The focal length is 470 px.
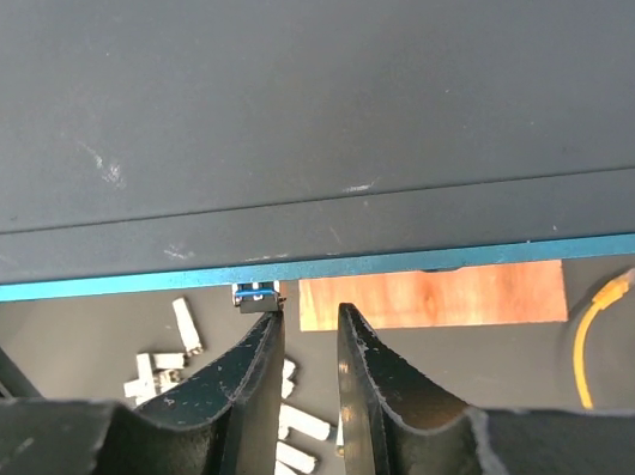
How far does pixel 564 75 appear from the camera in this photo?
11.7 centimetres

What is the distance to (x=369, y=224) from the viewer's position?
0.122 metres

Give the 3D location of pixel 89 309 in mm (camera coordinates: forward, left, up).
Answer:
(478, 233, -74)

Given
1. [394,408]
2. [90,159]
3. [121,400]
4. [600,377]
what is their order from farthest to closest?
[121,400] > [600,377] > [90,159] > [394,408]

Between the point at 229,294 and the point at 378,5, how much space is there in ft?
1.161

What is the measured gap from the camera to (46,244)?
0.455 ft

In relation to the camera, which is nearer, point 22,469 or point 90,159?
point 22,469

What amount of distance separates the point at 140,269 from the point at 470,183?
9.3 centimetres

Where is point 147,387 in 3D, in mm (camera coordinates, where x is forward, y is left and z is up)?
(435, 158, -140)

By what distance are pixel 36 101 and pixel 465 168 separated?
12.9cm

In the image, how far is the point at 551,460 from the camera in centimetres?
3.3

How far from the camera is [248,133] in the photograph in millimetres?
131

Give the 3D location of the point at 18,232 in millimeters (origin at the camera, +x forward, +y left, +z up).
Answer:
(142, 91, 1)

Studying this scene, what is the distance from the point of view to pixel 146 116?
137 millimetres

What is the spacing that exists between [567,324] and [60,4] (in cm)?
39.4

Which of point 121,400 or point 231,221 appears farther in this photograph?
point 121,400

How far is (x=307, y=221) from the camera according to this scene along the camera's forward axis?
0.410 ft

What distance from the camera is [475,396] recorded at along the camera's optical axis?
0.386m

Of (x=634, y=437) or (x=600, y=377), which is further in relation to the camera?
(x=600, y=377)

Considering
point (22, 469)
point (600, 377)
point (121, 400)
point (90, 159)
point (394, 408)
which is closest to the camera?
point (22, 469)

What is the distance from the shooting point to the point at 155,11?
0.460ft

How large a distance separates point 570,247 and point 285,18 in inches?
3.83

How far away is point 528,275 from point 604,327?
0.072 meters
